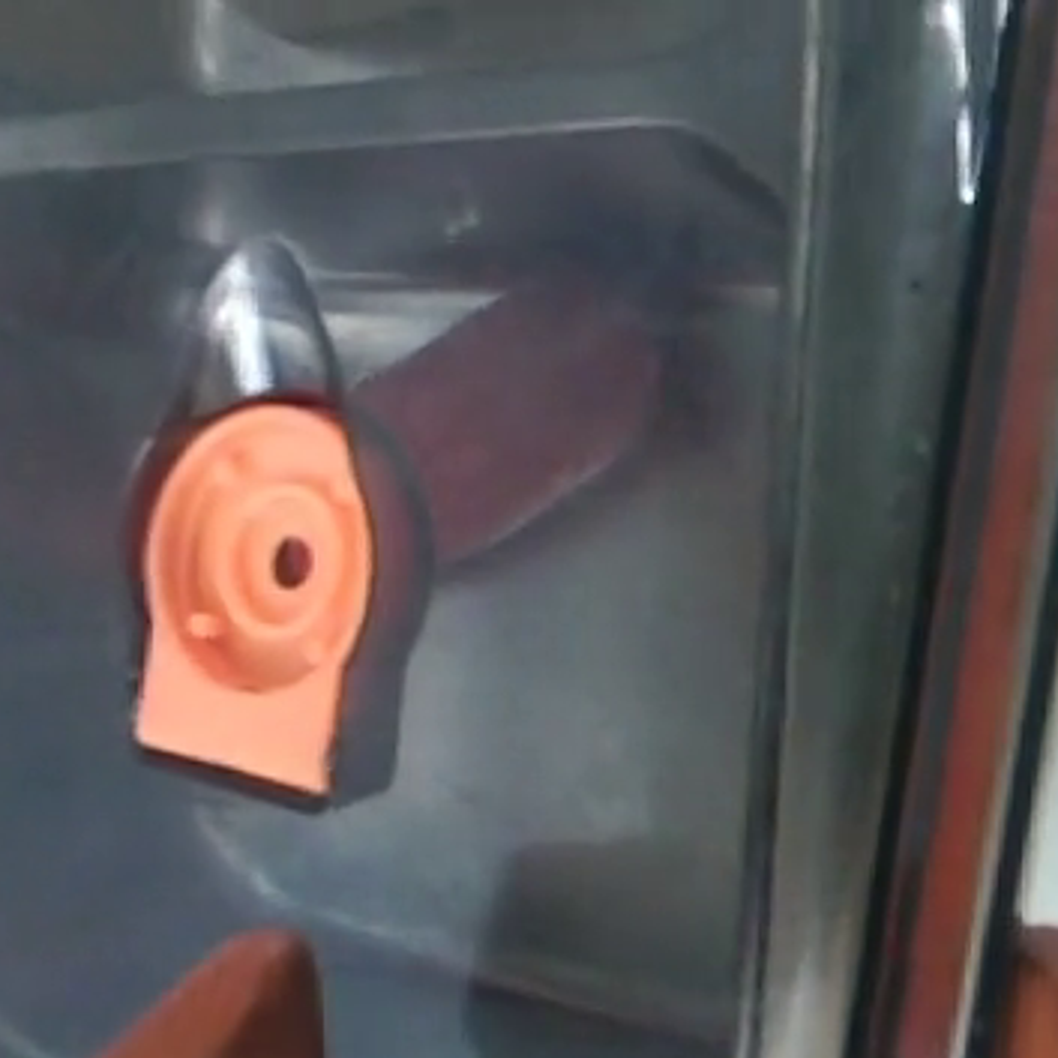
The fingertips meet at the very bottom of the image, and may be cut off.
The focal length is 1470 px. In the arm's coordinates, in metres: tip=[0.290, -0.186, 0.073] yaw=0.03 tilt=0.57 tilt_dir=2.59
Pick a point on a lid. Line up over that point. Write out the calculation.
Lid: pixel (585, 792)
Spot straight below the gripper: (945, 868)
Offset right in the picture ≈ -0.053 m
Offset up in the picture ≈ 0.007 m
Picture right, in the arm's axes = (cos(yaw), sin(yaw)) = (cos(0.03), sin(0.03)) = (1.000, 0.030)
Picture up, in the arm's axes = (-sin(yaw), cos(yaw)) = (-0.030, 1.000)
Move = offset right × picture right + offset up × picture up = -0.053 × (1.000, 0.030) + 0.007 × (-0.030, 1.000) = (-0.053, 0.005) m
New position = tip + move = (0.290, -0.186) + (-0.053, 0.005) = (0.237, -0.181) m
Length of the move = √((-0.053)² + 0.005²) = 0.053 m
Lined up to begin with (within 0.02 m)? 0.053 ≥ 0.02, so no
